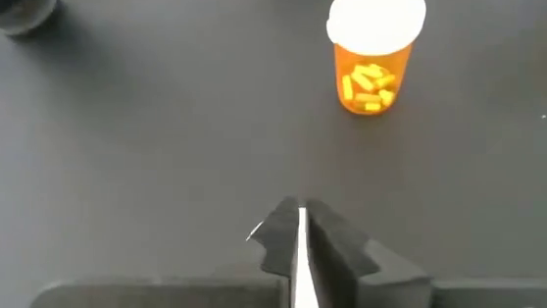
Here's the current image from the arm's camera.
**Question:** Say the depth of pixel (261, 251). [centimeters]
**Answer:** 6.8 cm

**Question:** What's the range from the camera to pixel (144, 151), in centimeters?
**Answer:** 22.9 cm

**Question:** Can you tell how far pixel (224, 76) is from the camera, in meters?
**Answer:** 0.245 m

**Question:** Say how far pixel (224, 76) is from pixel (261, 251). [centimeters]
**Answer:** 19.8 cm

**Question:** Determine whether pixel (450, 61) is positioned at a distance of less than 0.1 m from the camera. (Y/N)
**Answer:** N

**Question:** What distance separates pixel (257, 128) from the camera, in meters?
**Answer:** 0.220 m

